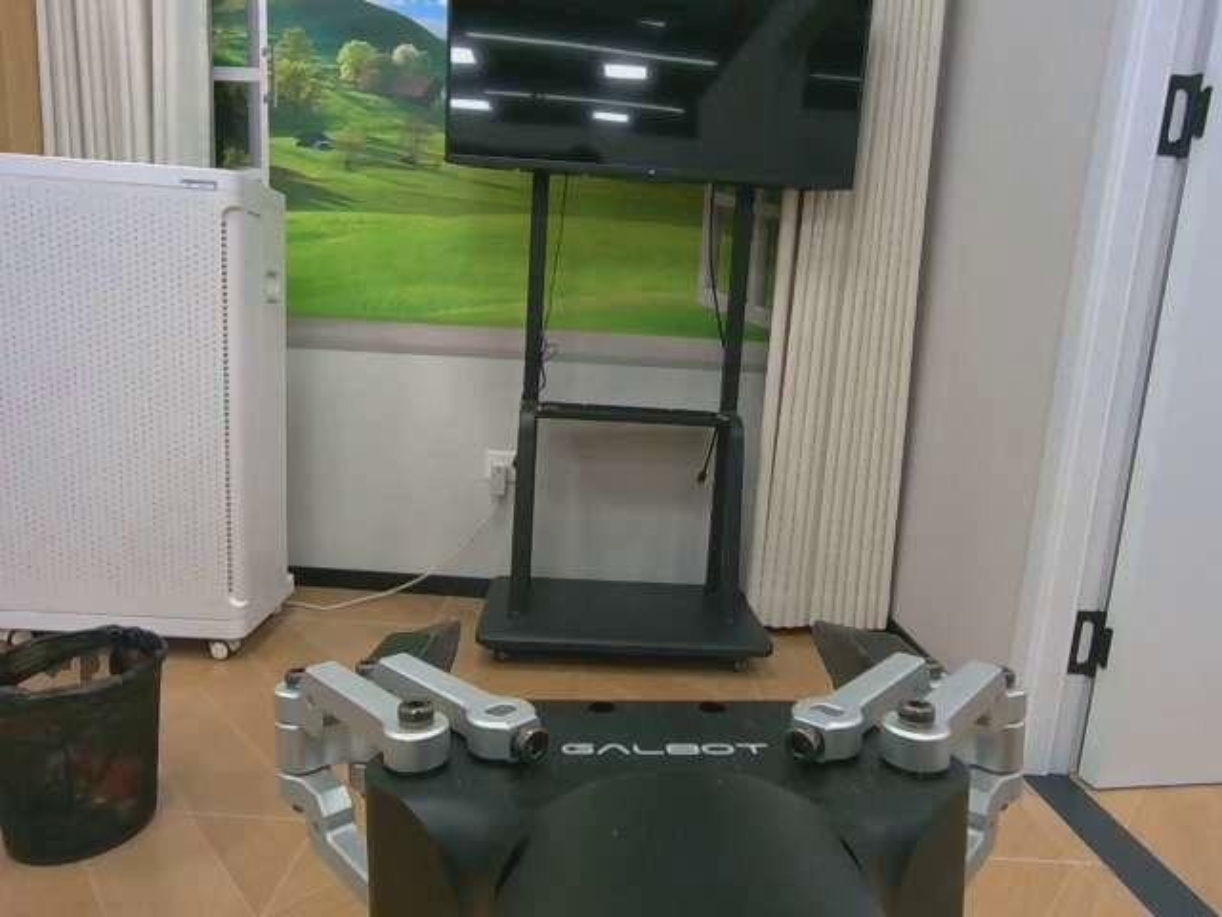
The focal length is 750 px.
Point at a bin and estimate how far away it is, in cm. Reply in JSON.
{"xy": [75, 736], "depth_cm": 102.1}
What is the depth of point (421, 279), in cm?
200.3
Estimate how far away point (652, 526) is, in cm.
212.0
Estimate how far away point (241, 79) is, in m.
1.91
